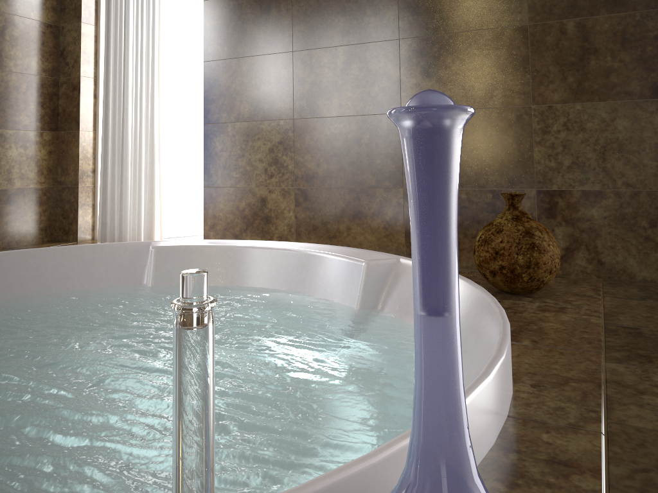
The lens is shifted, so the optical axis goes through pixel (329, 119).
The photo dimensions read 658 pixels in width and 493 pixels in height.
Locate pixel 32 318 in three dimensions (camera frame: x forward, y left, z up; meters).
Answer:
(1.50, 0.80, -0.54)

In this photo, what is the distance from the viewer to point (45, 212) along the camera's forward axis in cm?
356

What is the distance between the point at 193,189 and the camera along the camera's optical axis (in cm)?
401

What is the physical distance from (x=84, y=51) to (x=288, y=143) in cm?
169

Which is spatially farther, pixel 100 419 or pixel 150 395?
pixel 150 395

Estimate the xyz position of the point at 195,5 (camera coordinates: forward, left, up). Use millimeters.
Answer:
(4120, 989, 842)

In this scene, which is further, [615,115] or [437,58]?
[437,58]

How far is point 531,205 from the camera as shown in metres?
2.36

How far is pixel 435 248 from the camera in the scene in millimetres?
324

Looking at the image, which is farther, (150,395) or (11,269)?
(11,269)

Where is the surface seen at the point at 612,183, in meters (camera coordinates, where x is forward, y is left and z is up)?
(2.24, -1.14, -0.26)

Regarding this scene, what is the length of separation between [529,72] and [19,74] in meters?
2.98

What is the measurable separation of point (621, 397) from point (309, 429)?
0.70 meters

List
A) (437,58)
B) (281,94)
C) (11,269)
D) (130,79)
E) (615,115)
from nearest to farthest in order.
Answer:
1. (11,269)
2. (615,115)
3. (437,58)
4. (281,94)
5. (130,79)

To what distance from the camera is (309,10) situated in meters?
2.90

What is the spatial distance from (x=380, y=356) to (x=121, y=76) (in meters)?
2.71

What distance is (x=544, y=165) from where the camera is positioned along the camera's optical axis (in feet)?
7.71

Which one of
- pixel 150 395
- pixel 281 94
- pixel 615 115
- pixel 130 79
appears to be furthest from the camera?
pixel 130 79

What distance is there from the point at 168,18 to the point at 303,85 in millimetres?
1617

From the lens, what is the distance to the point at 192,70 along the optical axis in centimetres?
407

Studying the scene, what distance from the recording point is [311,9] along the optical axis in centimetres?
289

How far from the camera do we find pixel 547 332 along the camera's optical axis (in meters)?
1.17

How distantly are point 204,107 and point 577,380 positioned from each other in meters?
2.55
